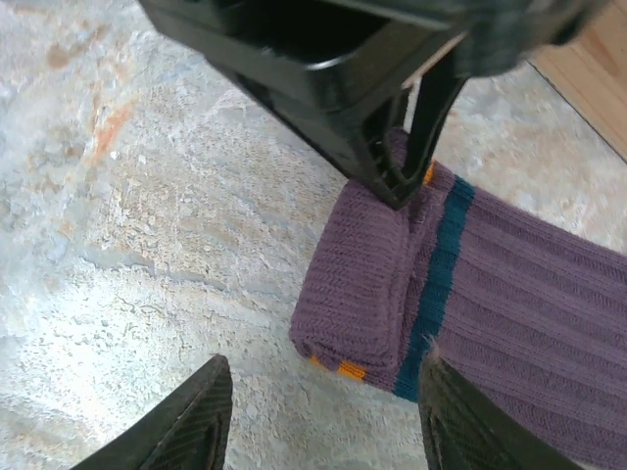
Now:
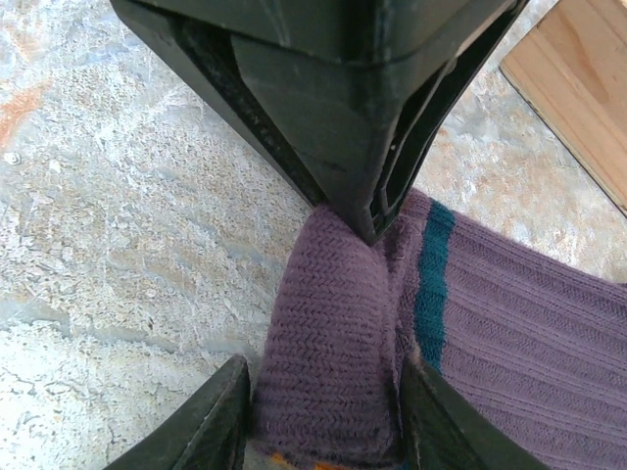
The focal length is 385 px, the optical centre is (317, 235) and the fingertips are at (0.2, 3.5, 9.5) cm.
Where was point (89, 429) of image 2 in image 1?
[168, 337]
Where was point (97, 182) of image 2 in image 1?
[170, 169]
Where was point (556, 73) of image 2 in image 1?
[570, 52]
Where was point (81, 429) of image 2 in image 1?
[163, 336]
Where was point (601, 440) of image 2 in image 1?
[593, 387]
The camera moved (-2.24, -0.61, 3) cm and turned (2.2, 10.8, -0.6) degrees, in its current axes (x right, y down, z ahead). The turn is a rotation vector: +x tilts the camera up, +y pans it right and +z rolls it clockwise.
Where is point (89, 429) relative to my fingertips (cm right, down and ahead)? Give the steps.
Match in image 1: (168, 337)
Lens distortion: small
Without the rotation = (168, 337) rotated by (-2.2, -10.8, 0.6) degrees = (73, 362)
Disparity in y = 362 - 429 = -67 px
Pixels from centre = 362 - 235 = 127 px
Depth = (focal length * move down - pixels from centre * move ahead) / disparity = (385 * (-0.61) - 127 * 3) / (-67) = (-234.85 - 381) / (-67) = -615.85 / (-67) = 9.2 cm
Right of the camera = (x - centre x) * depth / focal length = (89 - 317) * 9.2 / 385 = -5.4 cm
Down from the camera = (y - centre y) * depth / focal length = (429 - 235) * 9.2 / 385 = 4.6 cm
Offset = (right, down, depth) - fingertips = (-5.4, 4.6, 9.2) - (0.2, 3.5, 9.5) = (-5.6, 1.1, -0.3) cm
Would closing now pinch that exact spot? no
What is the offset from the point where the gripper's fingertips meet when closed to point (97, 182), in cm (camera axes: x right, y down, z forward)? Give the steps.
Match in image 1: (170, 169)
Lens distortion: small, but the parallax is too slight for a reliable depth
Depth ~ 10.9 cm
Right of the camera = (x - centre x) * depth / focal length = (97 - 317) * 10.9 / 385 = -6.2 cm
Down from the camera = (y - centre y) * depth / focal length = (182 - 235) * 10.9 / 385 = -1.5 cm
Offset = (right, down, depth) - fingertips = (-6.2, -1.5, 10.9) - (0.2, 3.5, 9.5) = (-6.4, -5.0, 1.4) cm
Would closing now pinch that exact spot? no
